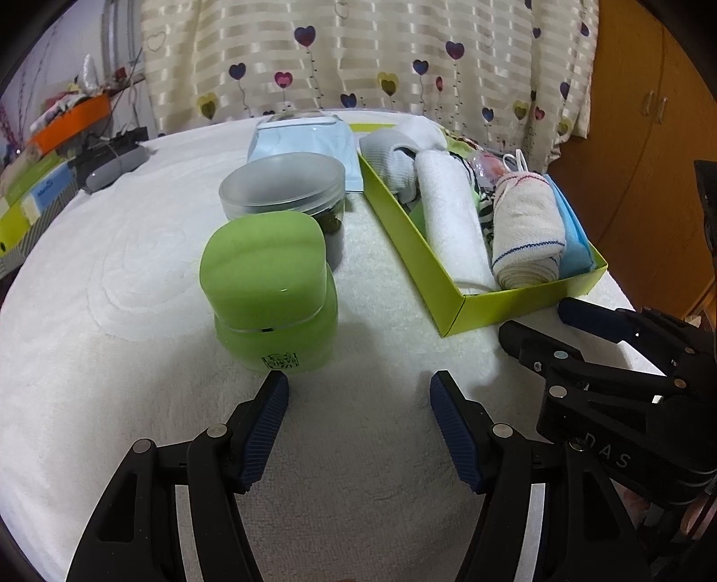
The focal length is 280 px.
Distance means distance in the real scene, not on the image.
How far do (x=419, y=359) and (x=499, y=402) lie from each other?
0.047 m

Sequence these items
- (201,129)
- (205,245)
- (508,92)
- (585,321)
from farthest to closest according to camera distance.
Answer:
(508,92), (201,129), (205,245), (585,321)

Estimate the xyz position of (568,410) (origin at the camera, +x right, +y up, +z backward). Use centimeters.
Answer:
(6.8, -3.4, -6.5)

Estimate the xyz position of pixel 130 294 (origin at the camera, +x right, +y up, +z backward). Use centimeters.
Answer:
(-16.4, 0.7, -15.0)

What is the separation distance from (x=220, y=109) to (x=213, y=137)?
23.8cm

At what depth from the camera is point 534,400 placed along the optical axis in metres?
0.118

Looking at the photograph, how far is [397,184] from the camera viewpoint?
168 millimetres

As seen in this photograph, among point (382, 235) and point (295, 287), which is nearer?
point (295, 287)

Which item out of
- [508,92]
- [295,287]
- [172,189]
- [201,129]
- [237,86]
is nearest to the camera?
[295,287]

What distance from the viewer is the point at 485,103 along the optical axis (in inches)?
24.30

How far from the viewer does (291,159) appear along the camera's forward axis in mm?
145

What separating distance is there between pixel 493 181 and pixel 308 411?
214 millimetres

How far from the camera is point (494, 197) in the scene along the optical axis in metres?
0.154

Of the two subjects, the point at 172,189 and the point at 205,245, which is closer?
the point at 205,245

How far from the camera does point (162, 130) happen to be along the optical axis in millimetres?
420

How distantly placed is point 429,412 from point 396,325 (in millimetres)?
50

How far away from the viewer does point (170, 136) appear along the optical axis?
0.393m

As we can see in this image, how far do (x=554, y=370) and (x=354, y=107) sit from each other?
2.365 ft

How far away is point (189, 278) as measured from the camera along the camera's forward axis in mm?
161

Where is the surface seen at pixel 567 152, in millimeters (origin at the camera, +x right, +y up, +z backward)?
(741, 535, -652)

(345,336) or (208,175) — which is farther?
(208,175)

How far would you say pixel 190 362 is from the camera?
0.124 meters
